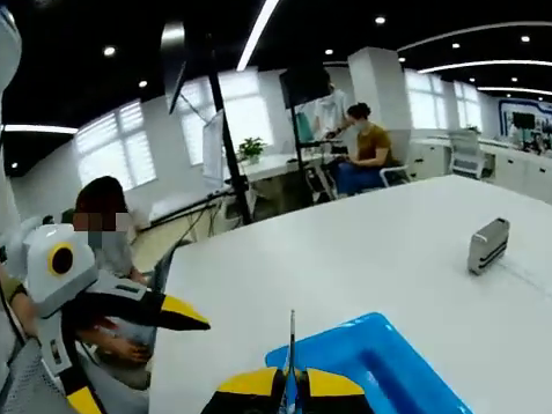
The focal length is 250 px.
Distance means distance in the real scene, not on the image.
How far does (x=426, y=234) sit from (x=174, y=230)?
3753 millimetres

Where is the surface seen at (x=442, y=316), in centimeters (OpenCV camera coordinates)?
(21.2, 13.0, 23.3)

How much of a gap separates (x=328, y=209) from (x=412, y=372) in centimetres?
57.1

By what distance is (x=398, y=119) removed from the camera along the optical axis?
339.7 cm

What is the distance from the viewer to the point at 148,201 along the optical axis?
4.086m

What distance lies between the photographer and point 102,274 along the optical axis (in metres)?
0.192

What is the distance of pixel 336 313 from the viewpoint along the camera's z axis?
0.294m

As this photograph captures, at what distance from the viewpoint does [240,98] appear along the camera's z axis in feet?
13.225

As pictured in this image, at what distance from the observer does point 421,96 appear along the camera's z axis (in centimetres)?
413.6

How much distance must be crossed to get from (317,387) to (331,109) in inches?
103.07

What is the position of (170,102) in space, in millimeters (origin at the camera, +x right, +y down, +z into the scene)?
(-423, -439, 864)

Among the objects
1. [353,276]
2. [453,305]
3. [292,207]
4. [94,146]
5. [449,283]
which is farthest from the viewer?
[94,146]

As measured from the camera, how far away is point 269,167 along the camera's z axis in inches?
89.81

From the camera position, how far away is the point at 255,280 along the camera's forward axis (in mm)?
418

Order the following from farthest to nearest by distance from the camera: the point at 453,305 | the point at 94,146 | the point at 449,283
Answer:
the point at 94,146
the point at 449,283
the point at 453,305

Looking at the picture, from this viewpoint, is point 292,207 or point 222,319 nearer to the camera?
point 222,319

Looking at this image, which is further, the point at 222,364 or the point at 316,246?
the point at 316,246

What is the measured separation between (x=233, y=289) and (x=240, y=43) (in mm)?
3718

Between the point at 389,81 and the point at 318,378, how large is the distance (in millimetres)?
4129

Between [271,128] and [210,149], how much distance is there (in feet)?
11.787

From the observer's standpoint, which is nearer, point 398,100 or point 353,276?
point 353,276

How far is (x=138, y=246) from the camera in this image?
10.916ft

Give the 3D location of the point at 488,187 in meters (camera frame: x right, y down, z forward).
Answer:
(0.789, -0.117, 0.660)
